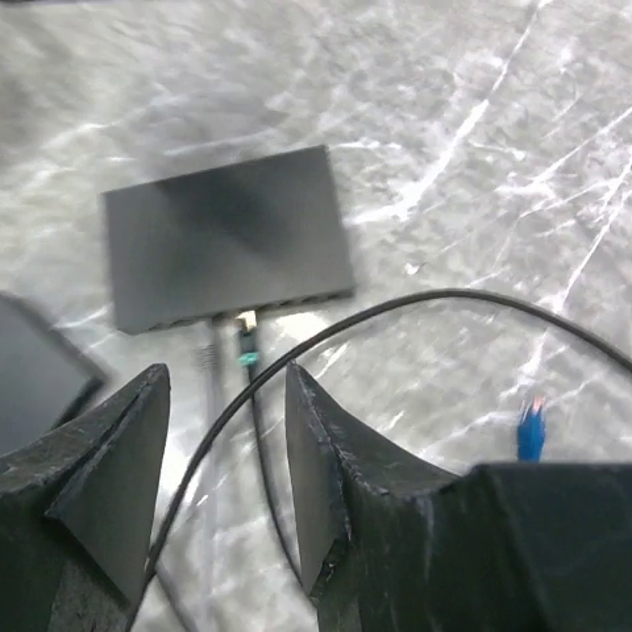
1. Which horizontal direction does the loose blue plug @ (x=529, y=428) take toward the switch @ (x=228, y=237) in this image, right or left?
Left.
2. Quick one: in the image, is the loose blue plug @ (x=529, y=428) down or up from the switch @ (x=228, y=237)?
Down.
3. width of the switch @ (x=228, y=237) less than 6 centimeters?
Nope.
